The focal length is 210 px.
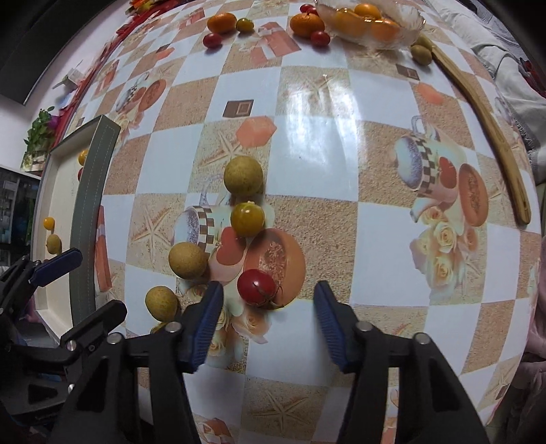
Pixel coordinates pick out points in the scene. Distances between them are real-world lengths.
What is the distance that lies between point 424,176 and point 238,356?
189 mm

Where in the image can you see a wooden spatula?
(495, 137)

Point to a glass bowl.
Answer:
(399, 38)

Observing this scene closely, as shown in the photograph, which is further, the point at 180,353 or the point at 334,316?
the point at 334,316

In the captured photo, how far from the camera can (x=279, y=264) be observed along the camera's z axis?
0.440 feet

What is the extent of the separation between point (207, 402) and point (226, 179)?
0.18 meters

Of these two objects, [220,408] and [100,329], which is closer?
[100,329]

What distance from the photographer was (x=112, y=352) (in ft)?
0.18

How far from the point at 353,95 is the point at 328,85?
0.075 ft

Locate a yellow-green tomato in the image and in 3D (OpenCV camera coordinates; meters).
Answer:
(247, 219), at (-0.012, -0.008, 0.124)

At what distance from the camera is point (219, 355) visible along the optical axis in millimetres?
135

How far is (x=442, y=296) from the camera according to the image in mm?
106

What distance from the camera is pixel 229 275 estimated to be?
14.0cm

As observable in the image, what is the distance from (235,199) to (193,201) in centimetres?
3.5

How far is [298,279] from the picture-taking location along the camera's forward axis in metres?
0.13

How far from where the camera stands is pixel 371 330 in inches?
2.76

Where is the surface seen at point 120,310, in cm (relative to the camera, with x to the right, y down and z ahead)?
(-9.5, 5.0, 10.4)

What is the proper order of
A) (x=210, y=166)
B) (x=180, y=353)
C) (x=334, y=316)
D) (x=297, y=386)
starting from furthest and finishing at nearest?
(x=210, y=166)
(x=297, y=386)
(x=334, y=316)
(x=180, y=353)

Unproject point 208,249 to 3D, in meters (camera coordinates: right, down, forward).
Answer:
(-0.042, 0.012, 0.146)

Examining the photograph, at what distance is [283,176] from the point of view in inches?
5.50

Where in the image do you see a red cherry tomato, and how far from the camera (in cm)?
(256,286), 11.8 cm
